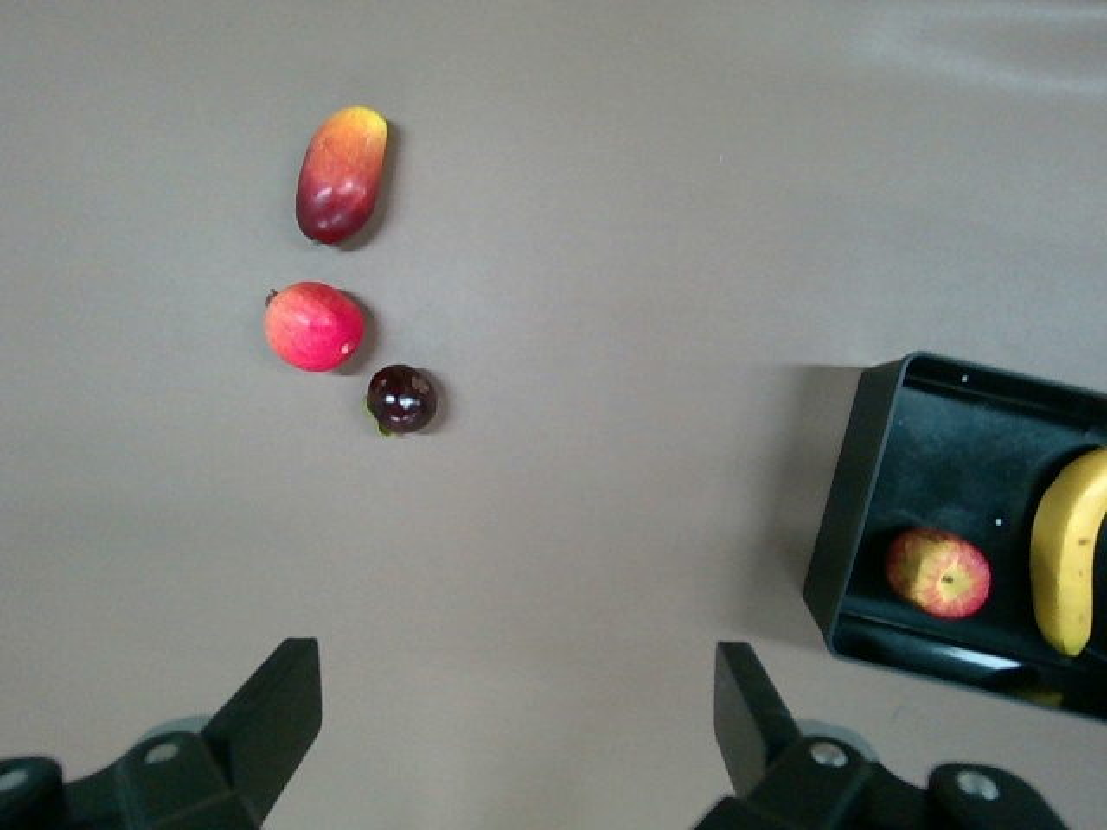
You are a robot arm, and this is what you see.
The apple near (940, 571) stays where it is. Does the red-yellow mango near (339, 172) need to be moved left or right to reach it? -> right
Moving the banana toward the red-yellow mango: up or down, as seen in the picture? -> up
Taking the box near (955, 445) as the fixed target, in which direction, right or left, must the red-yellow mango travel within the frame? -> right
